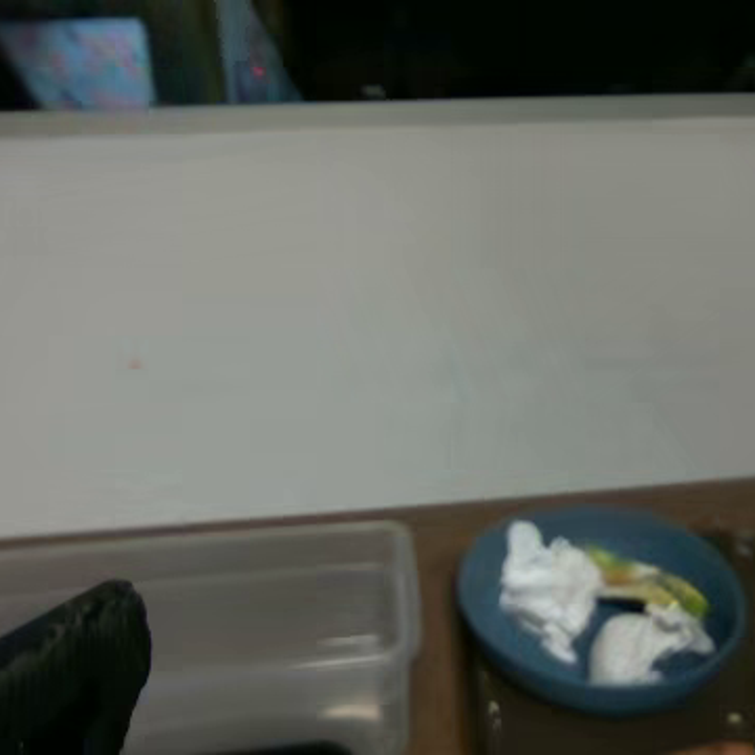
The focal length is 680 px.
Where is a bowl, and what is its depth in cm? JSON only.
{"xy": [630, 533], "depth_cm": 57.0}
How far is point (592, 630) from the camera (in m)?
0.502
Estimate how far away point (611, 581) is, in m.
0.527
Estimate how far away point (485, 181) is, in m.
0.584
